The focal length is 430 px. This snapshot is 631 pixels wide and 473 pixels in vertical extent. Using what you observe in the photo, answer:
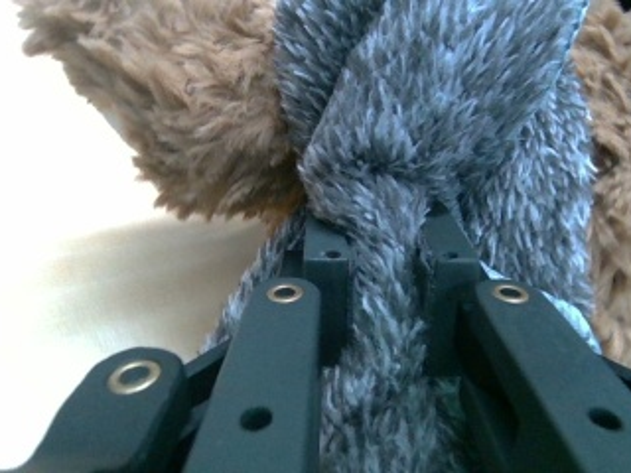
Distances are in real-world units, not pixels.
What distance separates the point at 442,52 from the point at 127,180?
15.5cm

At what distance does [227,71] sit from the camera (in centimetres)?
10.8

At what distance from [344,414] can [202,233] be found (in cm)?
12.3

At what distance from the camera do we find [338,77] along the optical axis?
0.094 meters

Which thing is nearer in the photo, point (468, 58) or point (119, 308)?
point (468, 58)

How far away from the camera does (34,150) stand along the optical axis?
0.639ft

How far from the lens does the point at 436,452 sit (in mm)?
78

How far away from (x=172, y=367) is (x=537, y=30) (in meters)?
0.090

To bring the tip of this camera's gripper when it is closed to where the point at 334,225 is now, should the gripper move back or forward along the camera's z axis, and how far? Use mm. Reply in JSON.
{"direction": "back", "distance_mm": 19}

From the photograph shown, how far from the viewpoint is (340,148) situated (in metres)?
0.089

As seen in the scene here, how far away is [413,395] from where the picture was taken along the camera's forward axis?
7.9 cm

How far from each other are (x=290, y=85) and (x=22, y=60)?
0.202m

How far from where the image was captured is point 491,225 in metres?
0.097

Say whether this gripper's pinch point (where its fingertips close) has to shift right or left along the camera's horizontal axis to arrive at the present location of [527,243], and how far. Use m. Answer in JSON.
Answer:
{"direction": "right", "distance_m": 0.031}

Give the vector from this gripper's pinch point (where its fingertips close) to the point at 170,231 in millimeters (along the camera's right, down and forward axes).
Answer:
(-77, -4, 71)

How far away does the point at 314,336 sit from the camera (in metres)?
0.064

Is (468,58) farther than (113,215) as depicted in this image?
No

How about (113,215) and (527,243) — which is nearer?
(527,243)

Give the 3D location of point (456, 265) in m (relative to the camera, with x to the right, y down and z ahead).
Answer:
(0.026, 0.005, 0.077)

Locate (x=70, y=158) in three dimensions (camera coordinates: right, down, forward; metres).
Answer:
(-0.108, -0.034, 0.196)

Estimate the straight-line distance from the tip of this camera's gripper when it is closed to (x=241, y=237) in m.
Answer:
0.091

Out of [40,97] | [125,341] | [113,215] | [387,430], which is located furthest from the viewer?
[40,97]

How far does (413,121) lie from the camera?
0.281 ft

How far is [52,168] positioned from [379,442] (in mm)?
181

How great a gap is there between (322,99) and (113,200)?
125mm

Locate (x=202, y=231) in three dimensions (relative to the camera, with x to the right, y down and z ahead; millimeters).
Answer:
(-48, -2, 185)

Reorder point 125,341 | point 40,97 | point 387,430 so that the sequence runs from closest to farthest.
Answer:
point 387,430 → point 125,341 → point 40,97
